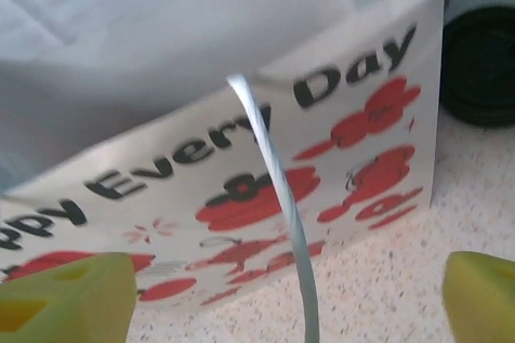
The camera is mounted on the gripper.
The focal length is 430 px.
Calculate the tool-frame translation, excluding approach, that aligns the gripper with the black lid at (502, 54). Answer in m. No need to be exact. 0.17 right, 0.03 down
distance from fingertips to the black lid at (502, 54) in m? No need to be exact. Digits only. 0.30
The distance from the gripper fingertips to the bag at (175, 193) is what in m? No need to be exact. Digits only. 0.07
